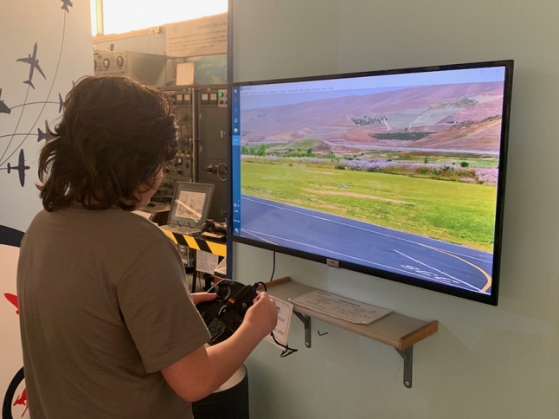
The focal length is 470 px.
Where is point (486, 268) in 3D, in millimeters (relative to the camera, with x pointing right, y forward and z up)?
(514, 1174, -147)

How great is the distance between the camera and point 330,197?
4.90ft

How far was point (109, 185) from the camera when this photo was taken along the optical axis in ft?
2.91

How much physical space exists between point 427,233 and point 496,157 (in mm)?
268

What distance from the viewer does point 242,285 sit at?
1.34 meters

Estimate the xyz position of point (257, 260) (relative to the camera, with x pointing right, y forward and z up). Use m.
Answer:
(-0.09, 1.94, -0.21)

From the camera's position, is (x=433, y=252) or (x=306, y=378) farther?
(x=306, y=378)

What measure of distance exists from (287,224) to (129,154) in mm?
812

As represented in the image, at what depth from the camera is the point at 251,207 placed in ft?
5.74

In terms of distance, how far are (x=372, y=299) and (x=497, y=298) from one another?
464mm

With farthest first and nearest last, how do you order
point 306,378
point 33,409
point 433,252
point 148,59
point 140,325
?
point 148,59, point 306,378, point 433,252, point 33,409, point 140,325

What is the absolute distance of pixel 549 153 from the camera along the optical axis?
1.16 metres

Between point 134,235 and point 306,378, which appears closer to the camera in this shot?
point 134,235

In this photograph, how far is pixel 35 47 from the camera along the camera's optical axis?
66.9 inches

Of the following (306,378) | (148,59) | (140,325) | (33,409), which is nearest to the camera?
(140,325)

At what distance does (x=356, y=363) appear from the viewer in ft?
5.39

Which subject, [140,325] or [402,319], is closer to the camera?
[140,325]

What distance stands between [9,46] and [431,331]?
1647 millimetres

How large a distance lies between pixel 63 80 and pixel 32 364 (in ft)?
4.00

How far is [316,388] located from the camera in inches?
70.4

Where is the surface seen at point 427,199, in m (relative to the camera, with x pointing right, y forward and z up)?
(0.39, 1.26, 0.03)

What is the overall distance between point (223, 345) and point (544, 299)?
0.82 metres

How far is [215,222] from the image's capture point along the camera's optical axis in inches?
91.0
